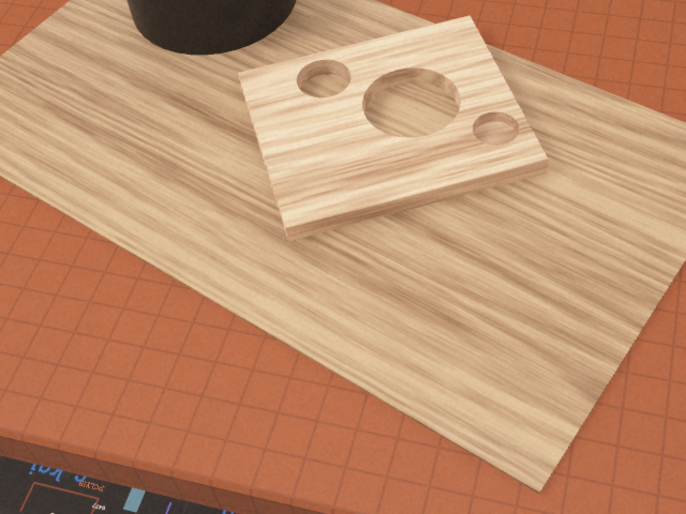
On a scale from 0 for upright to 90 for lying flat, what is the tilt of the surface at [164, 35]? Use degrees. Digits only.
0
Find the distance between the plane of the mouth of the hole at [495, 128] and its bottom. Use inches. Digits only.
0.3
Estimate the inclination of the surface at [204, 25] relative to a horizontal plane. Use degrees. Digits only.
90
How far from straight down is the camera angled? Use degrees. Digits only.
37
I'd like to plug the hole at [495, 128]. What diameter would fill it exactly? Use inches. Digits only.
0.9
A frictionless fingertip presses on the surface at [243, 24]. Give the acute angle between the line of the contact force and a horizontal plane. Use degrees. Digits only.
0
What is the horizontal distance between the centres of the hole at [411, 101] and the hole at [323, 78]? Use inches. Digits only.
1.9
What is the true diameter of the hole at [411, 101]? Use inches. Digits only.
1.9
